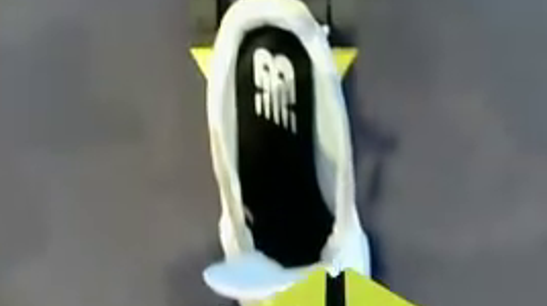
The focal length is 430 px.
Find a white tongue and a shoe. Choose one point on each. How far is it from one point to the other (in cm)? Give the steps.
White tongue: pixel (247, 278), depth ≈ 25.7 cm
Shoe: pixel (274, 105), depth ≈ 31.2 cm
Gap across the image ≈ 11.1 cm
Depth gap = 31.2 − 25.7 = 5.5 cm
Straight-line distance = √(gap across the image² + depth gap²) = √(11.1² + 5.5²) = 12.4 cm
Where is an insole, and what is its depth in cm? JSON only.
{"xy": [270, 172], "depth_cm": 30.6}
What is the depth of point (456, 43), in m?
0.364
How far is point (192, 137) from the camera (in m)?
0.344
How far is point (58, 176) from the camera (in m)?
0.332
